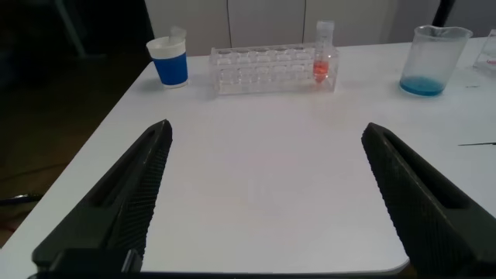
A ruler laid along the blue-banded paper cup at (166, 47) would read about 11cm.
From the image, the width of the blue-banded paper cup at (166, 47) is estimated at 6cm.
